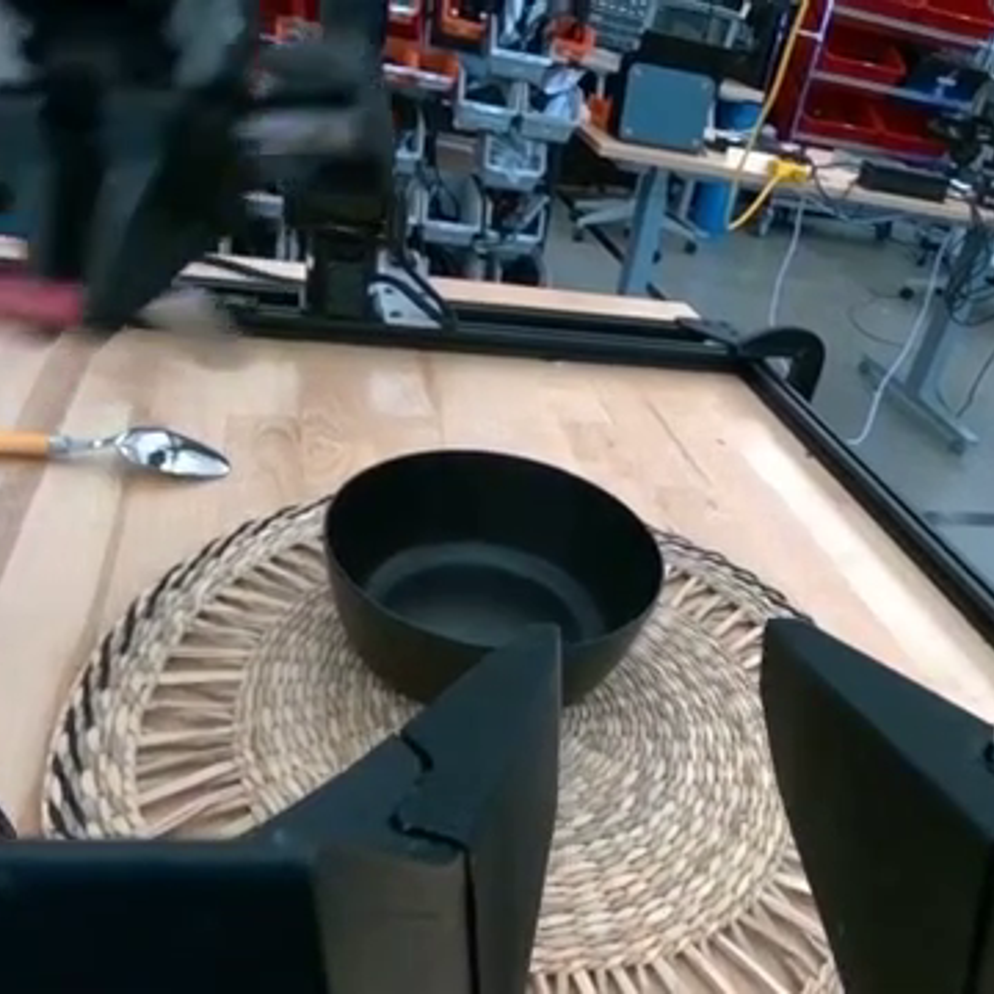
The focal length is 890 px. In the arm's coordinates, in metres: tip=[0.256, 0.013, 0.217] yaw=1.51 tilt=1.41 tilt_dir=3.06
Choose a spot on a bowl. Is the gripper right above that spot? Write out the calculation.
Bowl: pixel (490, 564)
Where the gripper would land: below the picture
Gap right in the picture ≈ -0.026 m
Gap up in the picture ≈ 0.327 m
Picture right, in the arm's axes = (cos(yaw), sin(yaw)) = (cos(1.51), sin(1.51)) = (0.061, 0.998)
Picture up, in the arm's axes = (-sin(yaw), cos(yaw)) = (-0.998, 0.061)
Move = gap right × picture right + gap up × picture up = -0.026 × (0.061, 0.998) + 0.327 × (-0.998, 0.061) = (-0.328, -0.006) m
New position = tip + move = (0.256, 0.013) + (-0.328, -0.006) = (-0.072, 0.007) m
Length of the move = √((-0.328)² + (-0.006)²) = 0.328 m
Lined up (within 0.02 m)? 0.328 ≥ 0.02, so no
